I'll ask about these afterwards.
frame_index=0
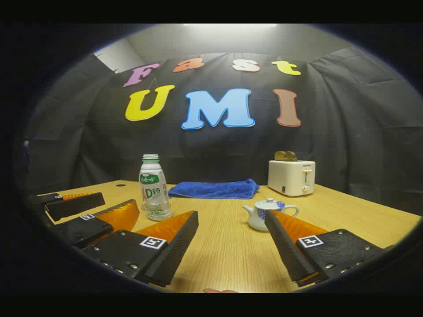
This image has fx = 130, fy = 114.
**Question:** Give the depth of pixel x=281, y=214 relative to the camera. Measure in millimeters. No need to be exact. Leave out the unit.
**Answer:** 115

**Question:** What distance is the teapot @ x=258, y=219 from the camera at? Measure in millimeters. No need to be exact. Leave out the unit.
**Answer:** 227

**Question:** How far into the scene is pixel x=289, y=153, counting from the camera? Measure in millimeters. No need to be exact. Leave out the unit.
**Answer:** 485

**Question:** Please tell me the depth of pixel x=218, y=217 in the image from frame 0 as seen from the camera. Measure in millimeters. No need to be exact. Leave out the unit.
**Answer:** 305

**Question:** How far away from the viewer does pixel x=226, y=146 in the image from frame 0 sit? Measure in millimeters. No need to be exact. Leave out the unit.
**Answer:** 628

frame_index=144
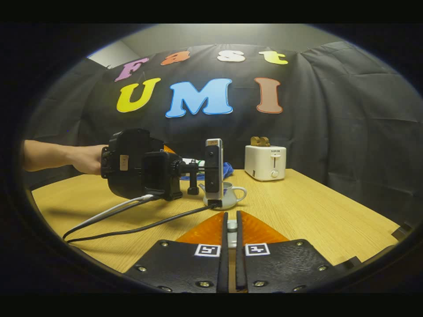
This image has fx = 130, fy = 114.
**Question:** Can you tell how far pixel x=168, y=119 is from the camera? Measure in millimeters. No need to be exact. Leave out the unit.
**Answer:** 668

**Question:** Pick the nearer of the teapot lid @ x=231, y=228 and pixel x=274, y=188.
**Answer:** teapot lid @ x=231, y=228

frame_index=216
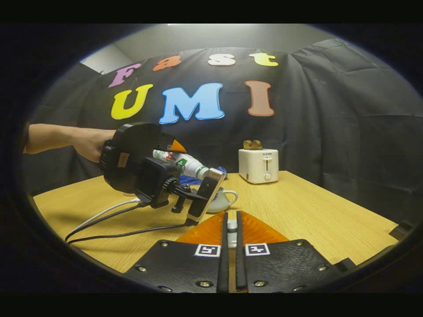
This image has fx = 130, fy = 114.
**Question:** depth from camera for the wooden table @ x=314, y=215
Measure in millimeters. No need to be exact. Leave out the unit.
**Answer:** 193

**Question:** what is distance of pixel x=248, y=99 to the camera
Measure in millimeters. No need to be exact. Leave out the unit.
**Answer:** 630

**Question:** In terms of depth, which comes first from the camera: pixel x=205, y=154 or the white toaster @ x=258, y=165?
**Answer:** white toaster @ x=258, y=165

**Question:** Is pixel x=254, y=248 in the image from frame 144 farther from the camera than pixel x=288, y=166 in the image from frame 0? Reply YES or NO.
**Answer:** NO

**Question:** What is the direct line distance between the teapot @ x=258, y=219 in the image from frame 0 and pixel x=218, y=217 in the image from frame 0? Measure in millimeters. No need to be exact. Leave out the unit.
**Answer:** 114

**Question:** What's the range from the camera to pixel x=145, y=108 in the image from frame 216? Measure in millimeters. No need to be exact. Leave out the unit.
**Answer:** 667

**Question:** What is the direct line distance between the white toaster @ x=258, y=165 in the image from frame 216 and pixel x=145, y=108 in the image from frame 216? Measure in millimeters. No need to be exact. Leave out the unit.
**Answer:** 720

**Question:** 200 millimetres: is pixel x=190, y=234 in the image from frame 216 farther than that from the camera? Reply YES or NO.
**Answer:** NO

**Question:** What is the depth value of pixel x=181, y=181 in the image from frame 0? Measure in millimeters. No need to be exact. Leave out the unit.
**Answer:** 665

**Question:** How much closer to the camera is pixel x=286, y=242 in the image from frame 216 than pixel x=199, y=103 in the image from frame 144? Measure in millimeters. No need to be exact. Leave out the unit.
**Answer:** 582

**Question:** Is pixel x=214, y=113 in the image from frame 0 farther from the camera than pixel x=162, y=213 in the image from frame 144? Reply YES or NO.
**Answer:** YES

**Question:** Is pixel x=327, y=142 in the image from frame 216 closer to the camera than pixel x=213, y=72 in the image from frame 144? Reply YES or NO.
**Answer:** YES

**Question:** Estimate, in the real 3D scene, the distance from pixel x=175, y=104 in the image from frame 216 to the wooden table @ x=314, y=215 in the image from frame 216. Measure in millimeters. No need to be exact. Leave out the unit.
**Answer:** 791

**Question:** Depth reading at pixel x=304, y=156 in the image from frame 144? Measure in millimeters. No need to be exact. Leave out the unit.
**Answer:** 604

